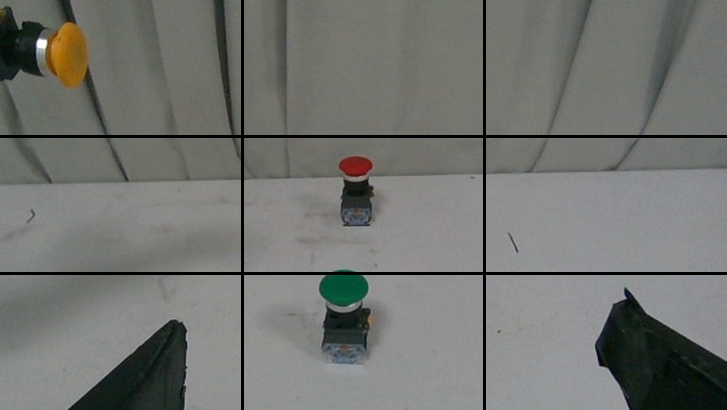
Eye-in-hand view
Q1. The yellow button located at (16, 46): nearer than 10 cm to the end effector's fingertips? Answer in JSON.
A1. {"result": false}

